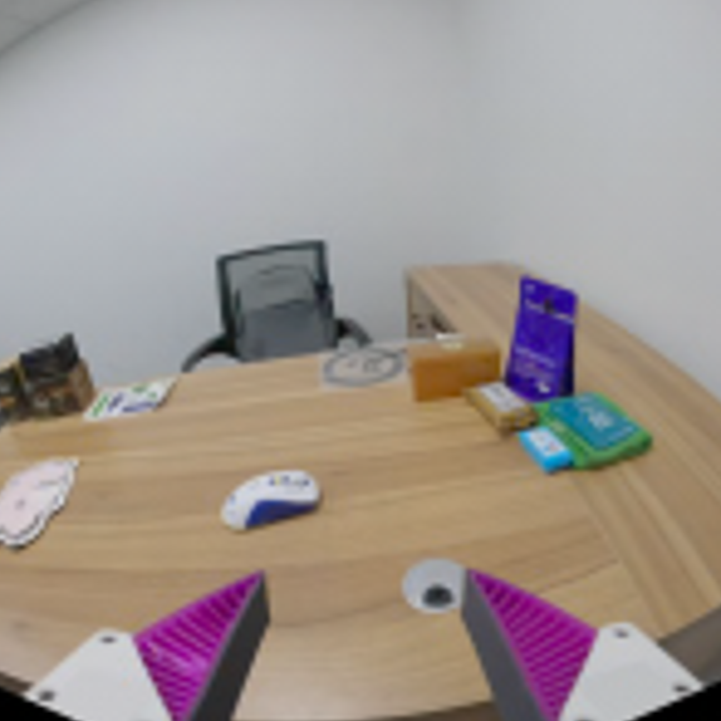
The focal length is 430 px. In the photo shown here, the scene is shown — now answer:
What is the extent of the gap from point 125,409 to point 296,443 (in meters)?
0.429

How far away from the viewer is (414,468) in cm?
55.4

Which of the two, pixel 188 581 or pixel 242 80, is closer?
pixel 188 581

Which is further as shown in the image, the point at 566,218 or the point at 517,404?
the point at 566,218

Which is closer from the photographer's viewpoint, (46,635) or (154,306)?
(46,635)

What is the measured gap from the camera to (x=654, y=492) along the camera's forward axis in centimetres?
43.9

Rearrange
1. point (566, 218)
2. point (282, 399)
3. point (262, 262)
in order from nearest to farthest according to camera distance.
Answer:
point (282, 399)
point (566, 218)
point (262, 262)

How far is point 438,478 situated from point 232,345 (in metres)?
1.236

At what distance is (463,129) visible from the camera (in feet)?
5.778

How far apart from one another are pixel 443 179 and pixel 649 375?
1425 millimetres

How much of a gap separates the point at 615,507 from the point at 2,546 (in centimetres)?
86.3

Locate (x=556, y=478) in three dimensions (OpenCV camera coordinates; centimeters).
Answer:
(25.4, 14.5, 49.8)

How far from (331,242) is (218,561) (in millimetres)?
1692

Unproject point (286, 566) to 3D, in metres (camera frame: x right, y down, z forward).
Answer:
(-0.079, 0.217, 0.415)

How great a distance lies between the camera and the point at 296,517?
1.594ft

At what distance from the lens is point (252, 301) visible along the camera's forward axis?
1.498 m

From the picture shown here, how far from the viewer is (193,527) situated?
1.567 ft

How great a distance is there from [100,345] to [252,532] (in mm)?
2035

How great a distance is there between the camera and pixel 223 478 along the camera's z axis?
1.860 feet

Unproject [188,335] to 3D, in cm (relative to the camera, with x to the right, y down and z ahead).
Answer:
(-86.0, -14.0, 204.4)

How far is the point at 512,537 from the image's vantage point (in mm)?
421

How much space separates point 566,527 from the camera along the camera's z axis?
1.376 feet

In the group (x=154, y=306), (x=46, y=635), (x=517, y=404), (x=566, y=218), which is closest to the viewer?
(x=46, y=635)
